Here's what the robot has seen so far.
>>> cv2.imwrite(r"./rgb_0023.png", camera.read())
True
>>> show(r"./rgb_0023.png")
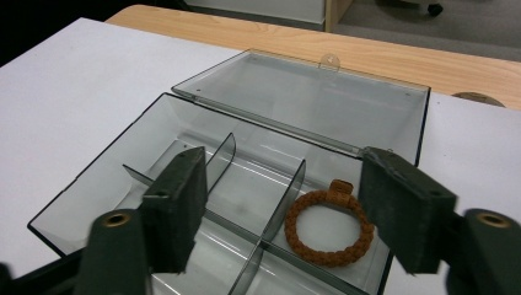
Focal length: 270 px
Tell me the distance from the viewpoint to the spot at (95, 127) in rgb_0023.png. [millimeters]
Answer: The camera is 265 millimetres from the spot at (95, 127) in rgb_0023.png.
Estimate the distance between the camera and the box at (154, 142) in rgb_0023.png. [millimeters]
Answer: I'd say 215 millimetres.
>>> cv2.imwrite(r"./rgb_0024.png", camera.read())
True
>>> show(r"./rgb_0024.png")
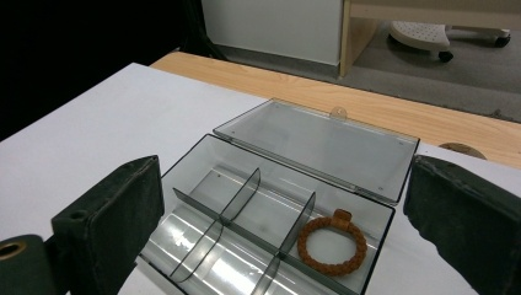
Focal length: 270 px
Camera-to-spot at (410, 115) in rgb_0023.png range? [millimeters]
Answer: The camera is 213 millimetres from the spot at (410, 115) in rgb_0023.png.
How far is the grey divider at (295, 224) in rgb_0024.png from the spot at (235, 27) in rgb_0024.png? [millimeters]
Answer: About 1631 millimetres apart.
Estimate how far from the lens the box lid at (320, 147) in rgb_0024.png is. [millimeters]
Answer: Looks like 289 millimetres.
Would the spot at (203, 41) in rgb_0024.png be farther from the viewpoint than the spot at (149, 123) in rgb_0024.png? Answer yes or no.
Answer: Yes
